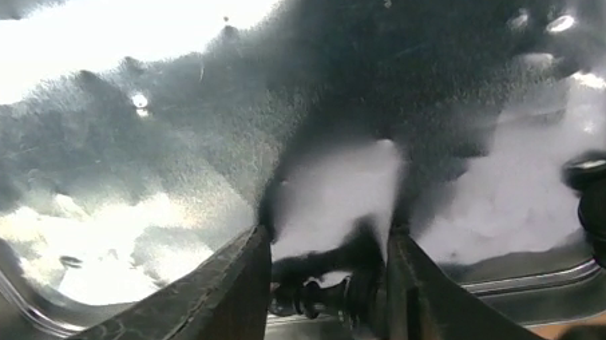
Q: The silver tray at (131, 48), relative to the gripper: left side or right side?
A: Going by the photo, left.
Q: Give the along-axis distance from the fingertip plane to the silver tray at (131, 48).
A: Something like 1.7 cm.
